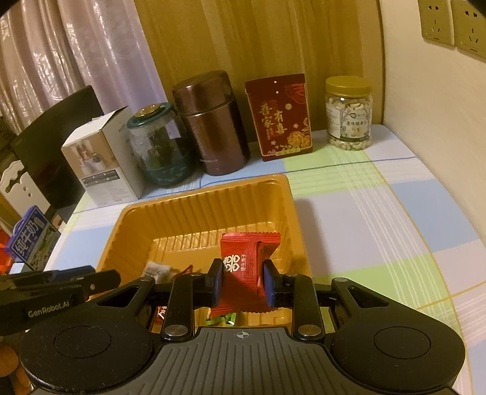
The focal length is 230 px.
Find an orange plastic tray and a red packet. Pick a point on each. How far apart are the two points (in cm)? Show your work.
Orange plastic tray: pixel (178, 231), depth ~ 35.7 cm
Red packet: pixel (243, 251), depth ~ 14.0 cm
Offset in the image plane ~ 10.5 cm
Depth offset = 35.7 - 14.0 = 21.7 cm
Total distance = sqrt(offset in the image plane**2 + depth offset**2) = sqrt(10.5**2 + 21.7**2) = 24.1 cm
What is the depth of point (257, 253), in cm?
13.8
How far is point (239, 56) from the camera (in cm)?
38.0
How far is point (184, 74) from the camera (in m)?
0.402
